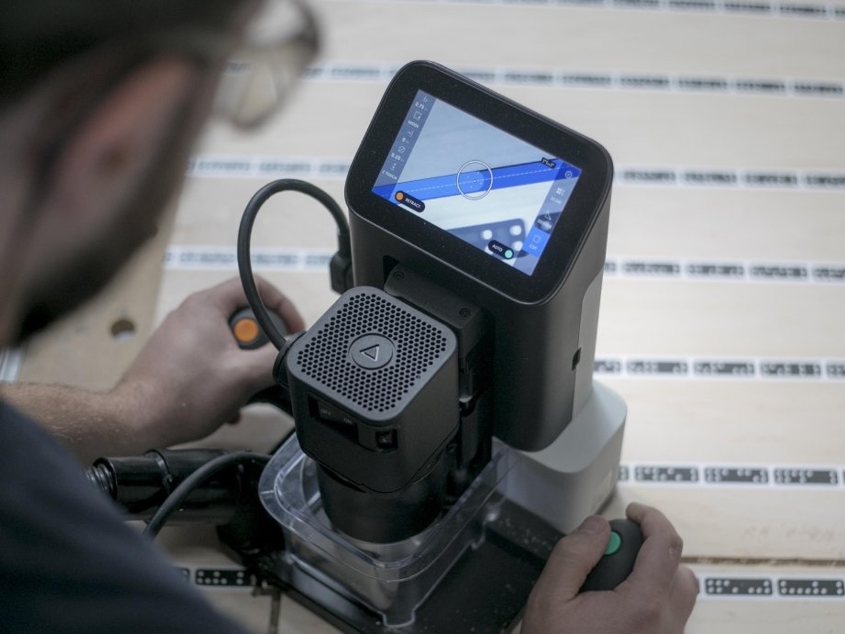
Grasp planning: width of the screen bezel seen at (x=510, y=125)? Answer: 141 millimeters
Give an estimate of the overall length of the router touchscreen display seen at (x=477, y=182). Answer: 106 millimeters
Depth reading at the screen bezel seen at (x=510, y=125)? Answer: 994 millimeters
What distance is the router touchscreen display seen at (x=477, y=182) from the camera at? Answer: 998 millimeters
